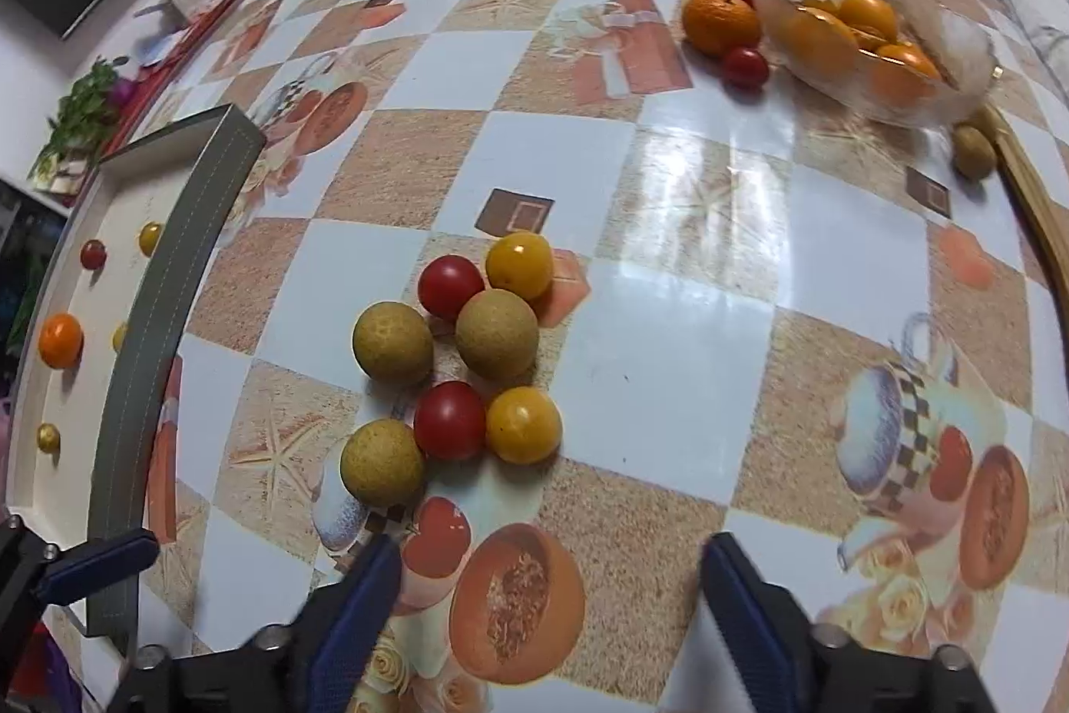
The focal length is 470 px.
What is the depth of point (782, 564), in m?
0.125
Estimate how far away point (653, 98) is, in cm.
16.0
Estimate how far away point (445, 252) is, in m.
0.162
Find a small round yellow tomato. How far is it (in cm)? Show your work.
Position in the image: (521, 422)
Endpoints: (524, 386), (524, 464)
Size in the image = 464 - 386 = 78 px
Actual size: about 2.2 cm
Depth = focal length * actual size / size in the image = 470 * 2.2 / 78 = 13.3 cm
